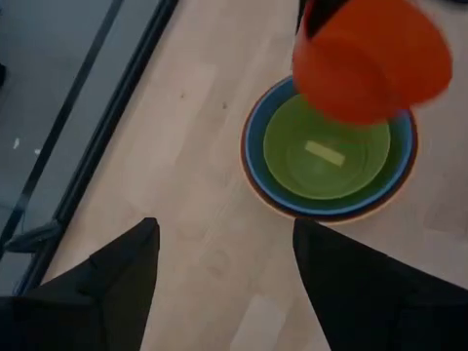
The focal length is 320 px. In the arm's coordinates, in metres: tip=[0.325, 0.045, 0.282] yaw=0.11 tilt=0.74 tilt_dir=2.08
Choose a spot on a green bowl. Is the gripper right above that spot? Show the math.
Green bowl: pixel (327, 146)
Going straight down, the gripper lands at: (293, 268)
Error right in the image ~ 0.050 m
Error up in the image ~ 0.129 m
Image right, in the arm's axes = (cos(yaw), sin(yaw)) = (cos(0.11), sin(0.11)) = (0.994, 0.110)
Image up, in the arm's axes = (-sin(yaw), cos(yaw)) = (-0.110, 0.994)
Move = error right * image right + error up * image up = 0.050 * (0.994, 0.110) + 0.129 * (-0.110, 0.994) = (0.036, 0.134) m
Goal = tip + move = (0.325, 0.045) + (0.036, 0.134) = (0.361, 0.179) m
Distance to move = sqrt(0.036**2 + 0.134**2) = 0.139 m
Lined up (within 0.02 m)? 0.139 >= 0.02, so no
